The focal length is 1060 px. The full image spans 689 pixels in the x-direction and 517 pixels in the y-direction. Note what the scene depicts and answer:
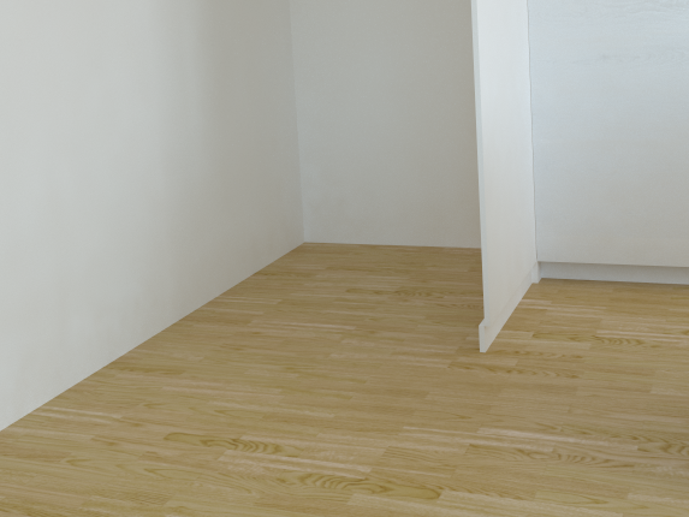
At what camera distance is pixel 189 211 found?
460cm

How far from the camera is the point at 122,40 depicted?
13.2ft

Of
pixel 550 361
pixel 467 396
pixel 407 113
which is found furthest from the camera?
pixel 407 113

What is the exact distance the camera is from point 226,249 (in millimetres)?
4965

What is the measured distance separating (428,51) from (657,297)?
1684 mm

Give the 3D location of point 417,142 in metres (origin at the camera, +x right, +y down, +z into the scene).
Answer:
(0.38, -0.60, 5.52)

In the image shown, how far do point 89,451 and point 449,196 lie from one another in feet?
9.09

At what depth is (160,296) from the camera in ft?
14.4

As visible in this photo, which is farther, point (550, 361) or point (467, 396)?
point (550, 361)

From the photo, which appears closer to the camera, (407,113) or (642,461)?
(642,461)

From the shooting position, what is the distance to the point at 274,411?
3.52 meters

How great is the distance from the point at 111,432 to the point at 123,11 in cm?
163

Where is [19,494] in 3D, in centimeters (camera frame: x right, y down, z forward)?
(-91, 66, 300)

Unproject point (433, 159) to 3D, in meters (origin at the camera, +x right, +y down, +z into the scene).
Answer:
(0.46, -0.51, 5.51)

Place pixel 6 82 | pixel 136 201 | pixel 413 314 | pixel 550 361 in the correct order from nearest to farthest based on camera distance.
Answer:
pixel 6 82 < pixel 550 361 < pixel 136 201 < pixel 413 314

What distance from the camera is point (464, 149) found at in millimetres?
5446

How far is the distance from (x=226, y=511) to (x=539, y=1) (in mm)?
2689

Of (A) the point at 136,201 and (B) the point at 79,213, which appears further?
(A) the point at 136,201

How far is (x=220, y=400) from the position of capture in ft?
11.9

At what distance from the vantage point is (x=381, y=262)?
5352mm

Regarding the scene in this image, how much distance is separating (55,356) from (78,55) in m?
1.08

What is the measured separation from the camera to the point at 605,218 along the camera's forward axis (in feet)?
15.4

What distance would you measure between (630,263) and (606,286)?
0.14 meters
